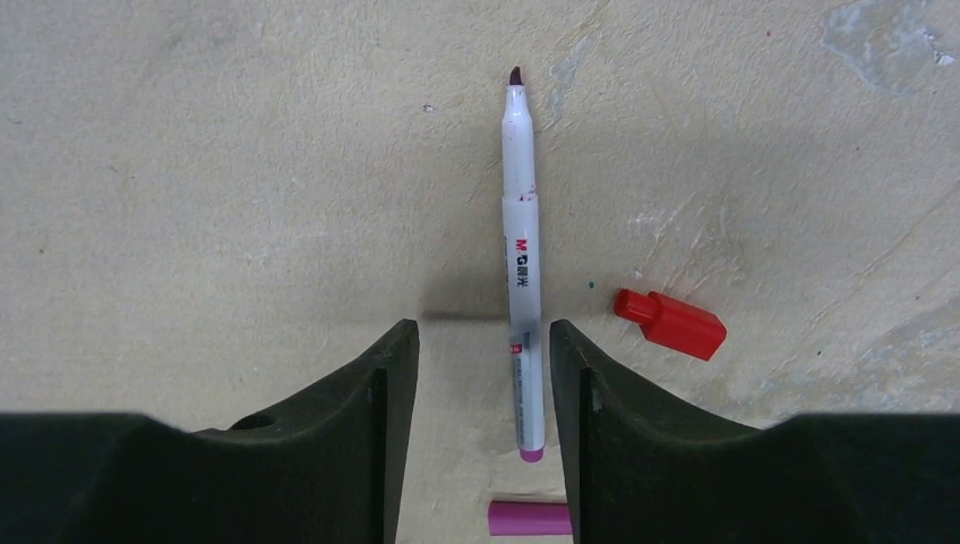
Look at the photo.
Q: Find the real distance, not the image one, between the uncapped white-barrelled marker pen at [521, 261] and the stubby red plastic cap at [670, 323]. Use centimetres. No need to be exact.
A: 5
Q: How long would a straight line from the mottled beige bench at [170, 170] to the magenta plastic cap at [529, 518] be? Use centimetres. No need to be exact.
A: 18
